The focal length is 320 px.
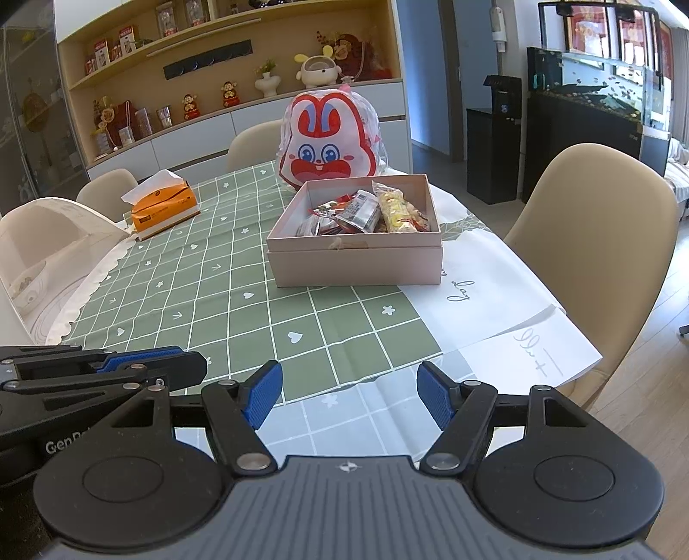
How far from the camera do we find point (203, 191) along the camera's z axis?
72.5 centimetres

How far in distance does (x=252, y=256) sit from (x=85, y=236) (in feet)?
1.742

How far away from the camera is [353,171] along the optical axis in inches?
22.04

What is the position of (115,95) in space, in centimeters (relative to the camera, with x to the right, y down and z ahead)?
(-128.3, -107.3, 116.7)

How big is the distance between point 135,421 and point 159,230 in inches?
26.42

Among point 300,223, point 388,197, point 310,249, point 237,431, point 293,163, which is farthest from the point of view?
point 293,163

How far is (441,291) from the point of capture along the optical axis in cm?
34.6

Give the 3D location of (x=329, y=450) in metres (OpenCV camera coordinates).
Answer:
(-0.014, 0.121, 0.222)

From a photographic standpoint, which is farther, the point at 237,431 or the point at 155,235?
the point at 155,235

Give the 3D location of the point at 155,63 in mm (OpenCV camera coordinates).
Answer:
(-1032, -1212, 1159)

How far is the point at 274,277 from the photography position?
38.4 cm

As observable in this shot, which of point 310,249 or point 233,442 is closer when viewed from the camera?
point 233,442

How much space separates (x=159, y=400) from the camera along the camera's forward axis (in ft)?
0.245

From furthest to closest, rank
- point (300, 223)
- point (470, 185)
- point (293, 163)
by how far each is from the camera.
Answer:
1. point (470, 185)
2. point (293, 163)
3. point (300, 223)

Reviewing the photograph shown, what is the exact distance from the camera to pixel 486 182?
216.8cm

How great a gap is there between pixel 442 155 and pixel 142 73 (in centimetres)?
290.3

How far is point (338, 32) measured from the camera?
51.62 inches

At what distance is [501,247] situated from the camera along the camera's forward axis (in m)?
0.396

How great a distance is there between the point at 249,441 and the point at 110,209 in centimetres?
158.6

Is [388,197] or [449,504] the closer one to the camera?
[449,504]

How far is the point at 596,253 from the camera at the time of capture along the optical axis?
1.617ft

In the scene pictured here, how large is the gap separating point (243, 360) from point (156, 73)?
1.781 m

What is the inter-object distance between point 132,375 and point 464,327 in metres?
0.280
